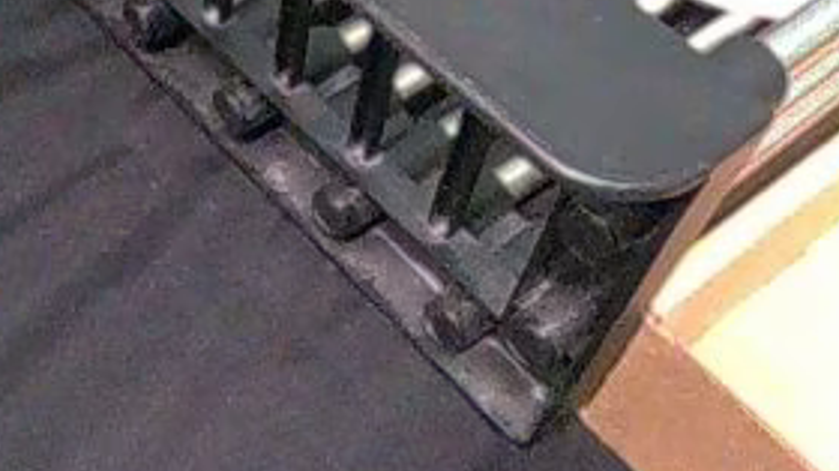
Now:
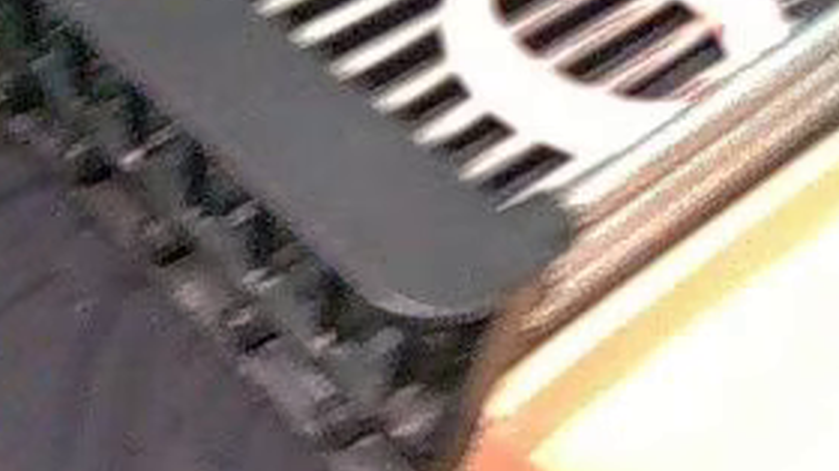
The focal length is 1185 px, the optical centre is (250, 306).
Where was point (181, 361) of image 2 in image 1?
[269, 248]
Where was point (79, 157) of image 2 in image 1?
[148, 17]
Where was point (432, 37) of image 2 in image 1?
out of view
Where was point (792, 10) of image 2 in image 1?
out of view
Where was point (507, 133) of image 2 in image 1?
out of view
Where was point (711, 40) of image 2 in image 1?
out of view
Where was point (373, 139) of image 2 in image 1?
out of view
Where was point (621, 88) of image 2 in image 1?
out of view
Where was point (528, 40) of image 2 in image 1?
out of view
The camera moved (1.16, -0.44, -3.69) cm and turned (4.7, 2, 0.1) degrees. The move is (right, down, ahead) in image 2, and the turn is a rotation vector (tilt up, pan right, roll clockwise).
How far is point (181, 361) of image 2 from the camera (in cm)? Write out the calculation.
Same point in image 1: (269, 248)
Lens distortion: small
With the camera's turn undone = (269, 248) rotated by (-4.7, -2, -0.1) degrees = (228, 345)
Disparity in x = 228 − 181 = 47 px
Pixels from centre = 228 − 250 = -22 px
Depth = (focal length × move right − pixels from centre × move ahead) ÷ disparity = (1185 × 1.16 − (-22) × (-3.69)) ÷ 47 = (1374.6 − 81.18) ÷ 47 = 1293.42 ÷ 47 = 27.5 cm
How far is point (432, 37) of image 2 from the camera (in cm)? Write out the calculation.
Same point in image 1: out of view, so can't triangulate
Estimated depth ≈ 33.7 cm
